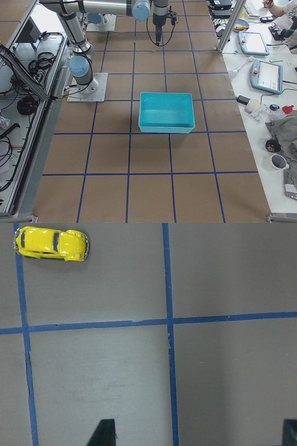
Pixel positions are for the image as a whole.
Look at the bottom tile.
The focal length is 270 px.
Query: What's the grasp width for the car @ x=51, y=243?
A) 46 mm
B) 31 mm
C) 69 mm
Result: A)
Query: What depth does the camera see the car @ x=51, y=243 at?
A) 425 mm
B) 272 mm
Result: A)
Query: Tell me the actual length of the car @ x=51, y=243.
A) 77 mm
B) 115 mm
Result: B)
